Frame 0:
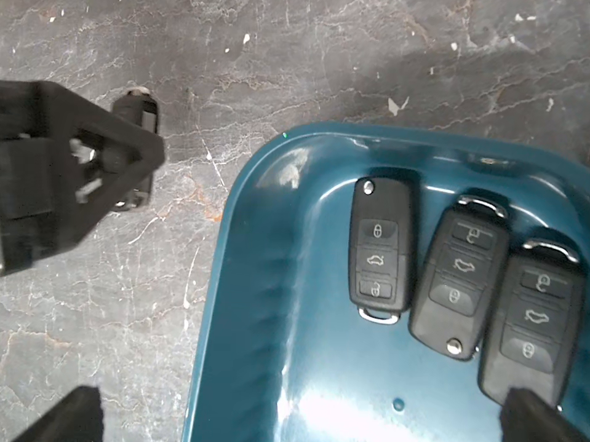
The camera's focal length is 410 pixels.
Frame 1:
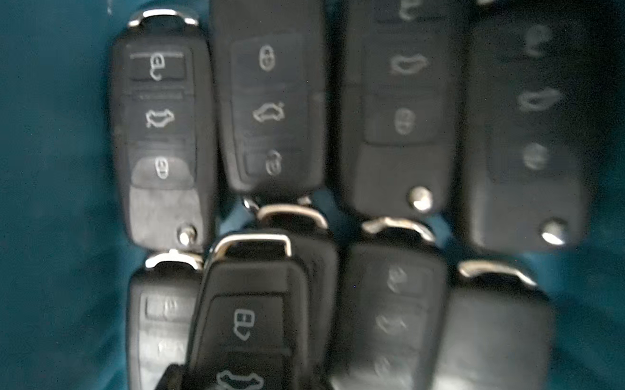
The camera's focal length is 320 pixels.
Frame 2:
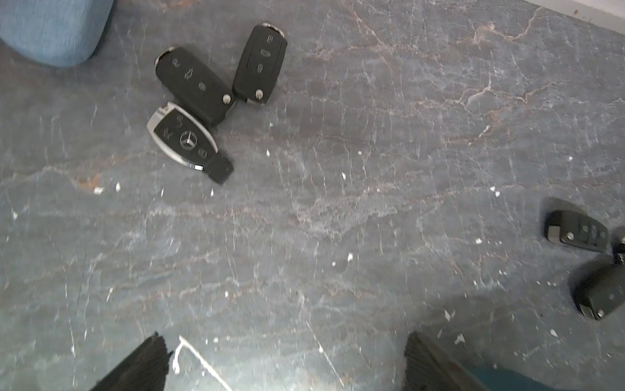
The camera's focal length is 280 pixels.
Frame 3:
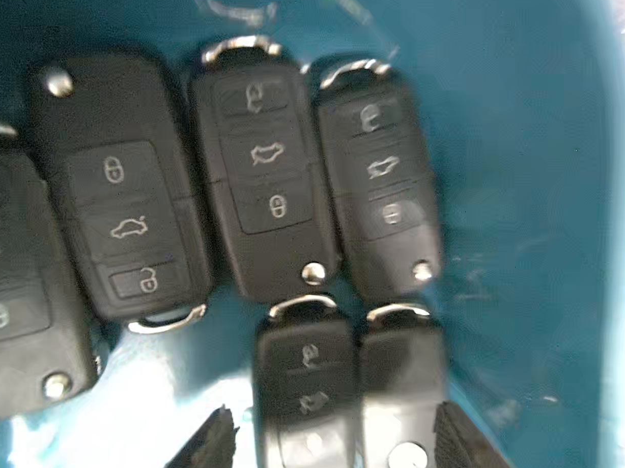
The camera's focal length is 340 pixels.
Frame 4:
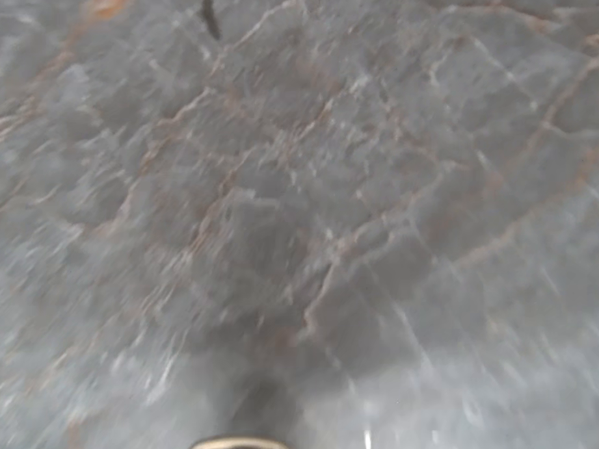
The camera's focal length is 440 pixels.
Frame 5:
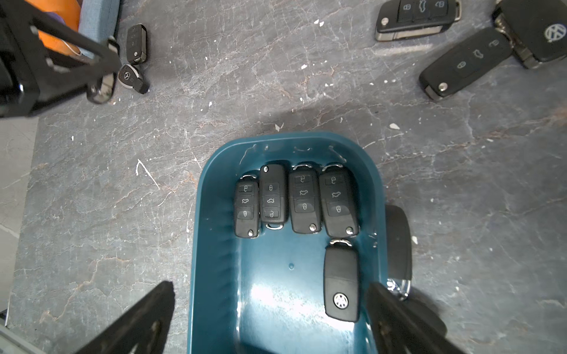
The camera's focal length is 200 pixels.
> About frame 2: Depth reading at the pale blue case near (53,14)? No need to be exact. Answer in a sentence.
The pale blue case near (53,14) sits about 18 centimetres away.
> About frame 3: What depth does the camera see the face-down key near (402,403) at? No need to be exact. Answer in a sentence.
I'd estimate 10 centimetres.
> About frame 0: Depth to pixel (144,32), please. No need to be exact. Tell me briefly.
About 31 centimetres from the camera.
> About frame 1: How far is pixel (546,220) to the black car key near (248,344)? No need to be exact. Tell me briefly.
Straight line: 9 centimetres.
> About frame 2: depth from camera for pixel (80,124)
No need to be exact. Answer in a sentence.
The depth is 20 centimetres.
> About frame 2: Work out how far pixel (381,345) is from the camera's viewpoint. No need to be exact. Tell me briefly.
Close to 26 centimetres.
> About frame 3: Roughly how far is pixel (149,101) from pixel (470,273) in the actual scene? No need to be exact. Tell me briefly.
10 centimetres
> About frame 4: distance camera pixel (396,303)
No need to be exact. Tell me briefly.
Close to 12 centimetres.
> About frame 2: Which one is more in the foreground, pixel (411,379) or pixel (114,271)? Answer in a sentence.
Pixel (411,379) is closer to the camera.
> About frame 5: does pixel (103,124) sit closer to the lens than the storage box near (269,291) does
Nope.
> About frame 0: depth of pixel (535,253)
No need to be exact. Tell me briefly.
Maybe 18 centimetres.
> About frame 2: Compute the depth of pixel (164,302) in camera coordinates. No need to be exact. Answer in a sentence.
Its depth is about 21 centimetres.
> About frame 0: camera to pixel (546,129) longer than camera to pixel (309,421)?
Nope.
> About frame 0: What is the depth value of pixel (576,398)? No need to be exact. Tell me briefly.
18 centimetres or so.
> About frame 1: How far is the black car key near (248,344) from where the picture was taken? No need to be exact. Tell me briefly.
Around 8 centimetres.
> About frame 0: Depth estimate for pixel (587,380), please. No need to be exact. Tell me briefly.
17 centimetres, roughly.
